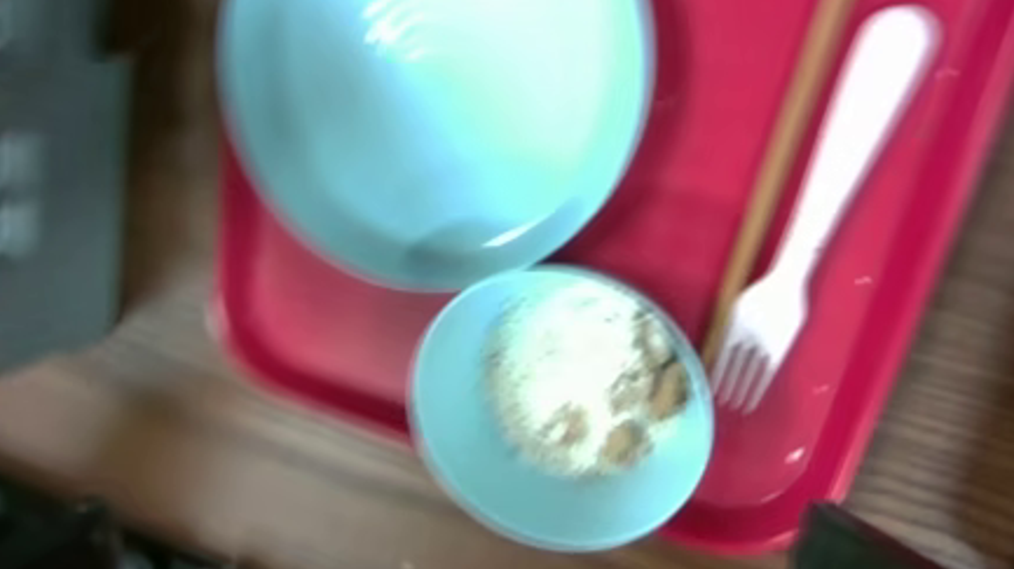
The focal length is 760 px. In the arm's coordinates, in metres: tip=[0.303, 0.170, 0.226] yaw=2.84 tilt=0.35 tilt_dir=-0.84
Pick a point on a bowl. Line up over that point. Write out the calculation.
Bowl: pixel (439, 24)
Going straight down, the gripper lands at: (630, 207)
Offset right in the picture: about -0.084 m
Offset up in the picture: about 0.073 m
Picture right, in the arm's axes = (cos(yaw), sin(yaw)) = (cos(2.84), sin(2.84)) = (-0.955, 0.297)
Picture up, in the arm's axes = (-sin(yaw), cos(yaw)) = (-0.297, -0.955)
Move = offset right * picture right + offset up * picture up = -0.084 * (-0.955, 0.297) + 0.073 * (-0.297, -0.955) = (0.059, -0.095) m
Target = tip + move = (0.303, 0.170) + (0.059, -0.095) = (0.362, 0.075) m
Distance to move = sqrt(0.059^2 + (-0.095)^2) = 0.112 m
Lined up before the move (within 0.02 m)? 0.112 >= 0.02, so no
